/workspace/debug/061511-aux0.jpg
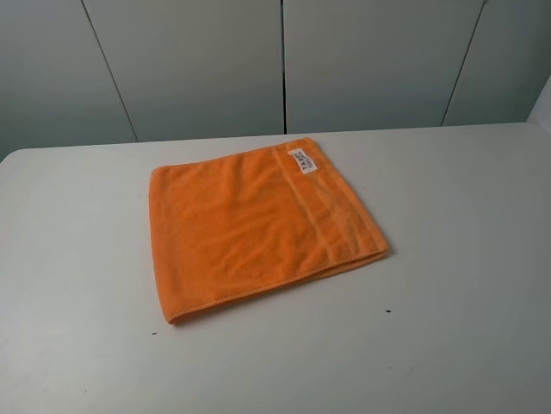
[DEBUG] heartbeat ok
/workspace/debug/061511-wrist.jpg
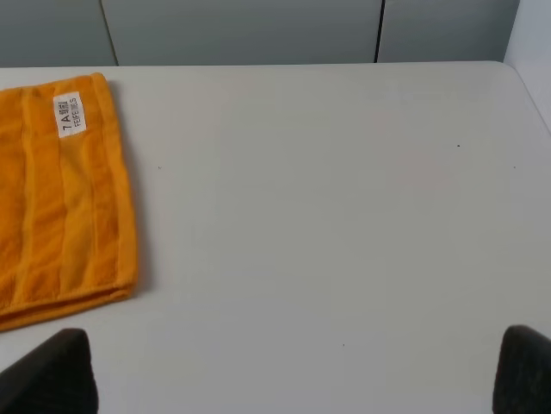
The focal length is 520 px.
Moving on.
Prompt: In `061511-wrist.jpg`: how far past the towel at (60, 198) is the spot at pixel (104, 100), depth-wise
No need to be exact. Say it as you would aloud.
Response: eighty-six millimetres

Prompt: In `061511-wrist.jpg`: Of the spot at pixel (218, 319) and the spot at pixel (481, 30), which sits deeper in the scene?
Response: the spot at pixel (481, 30)

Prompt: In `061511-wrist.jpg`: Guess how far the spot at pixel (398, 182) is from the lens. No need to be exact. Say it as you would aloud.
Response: five hundred nine millimetres

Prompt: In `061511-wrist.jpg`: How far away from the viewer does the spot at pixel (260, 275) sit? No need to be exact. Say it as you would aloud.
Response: four hundred thirty-nine millimetres

